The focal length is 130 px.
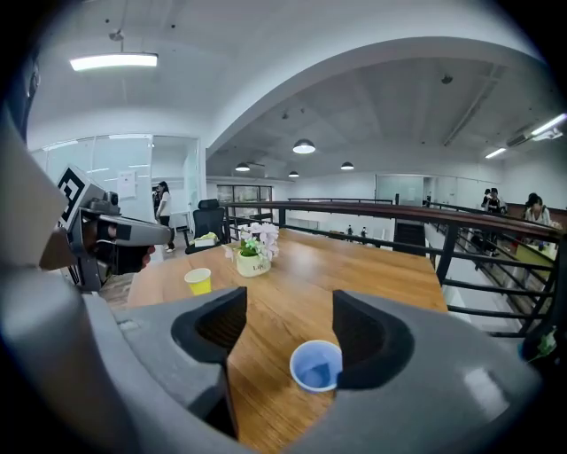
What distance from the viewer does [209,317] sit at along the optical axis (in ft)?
0.165

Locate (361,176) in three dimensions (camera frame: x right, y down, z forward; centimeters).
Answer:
(319.0, -197.3, 510.3)

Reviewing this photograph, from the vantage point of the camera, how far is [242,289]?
0.091 m

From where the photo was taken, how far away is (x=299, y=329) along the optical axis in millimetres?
252

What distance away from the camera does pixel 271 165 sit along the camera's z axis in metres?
6.013

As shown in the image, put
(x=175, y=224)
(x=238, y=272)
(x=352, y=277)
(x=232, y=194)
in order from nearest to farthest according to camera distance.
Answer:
1. (x=352, y=277)
2. (x=238, y=272)
3. (x=175, y=224)
4. (x=232, y=194)

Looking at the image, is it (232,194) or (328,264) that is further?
(232,194)

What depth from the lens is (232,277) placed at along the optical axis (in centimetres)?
44.5

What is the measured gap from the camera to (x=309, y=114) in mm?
3105

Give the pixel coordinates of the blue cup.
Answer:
(316,363)

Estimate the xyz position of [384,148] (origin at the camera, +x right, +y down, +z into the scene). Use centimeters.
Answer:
(363.1, -271.2, 388.4)

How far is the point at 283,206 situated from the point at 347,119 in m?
3.928

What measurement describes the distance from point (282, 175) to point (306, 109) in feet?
11.965

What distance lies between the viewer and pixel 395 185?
4.442 meters

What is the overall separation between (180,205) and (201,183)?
1.979 metres

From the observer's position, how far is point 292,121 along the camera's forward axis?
11.336 ft

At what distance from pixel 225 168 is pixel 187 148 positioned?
235.1cm

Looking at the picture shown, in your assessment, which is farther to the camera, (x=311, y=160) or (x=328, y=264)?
(x=311, y=160)
